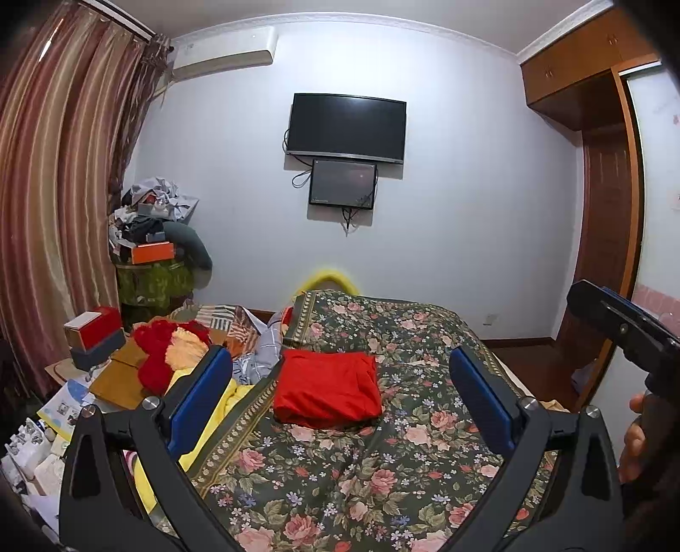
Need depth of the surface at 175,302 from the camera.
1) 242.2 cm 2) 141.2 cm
2)
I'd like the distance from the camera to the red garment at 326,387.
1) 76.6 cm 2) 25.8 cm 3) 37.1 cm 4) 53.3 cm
4)
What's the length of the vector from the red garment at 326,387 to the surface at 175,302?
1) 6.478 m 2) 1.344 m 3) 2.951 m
2)
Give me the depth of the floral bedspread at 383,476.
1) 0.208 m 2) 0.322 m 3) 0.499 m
2)
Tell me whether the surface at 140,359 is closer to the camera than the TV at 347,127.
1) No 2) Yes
2)
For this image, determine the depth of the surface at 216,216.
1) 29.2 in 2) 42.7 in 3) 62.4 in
3)
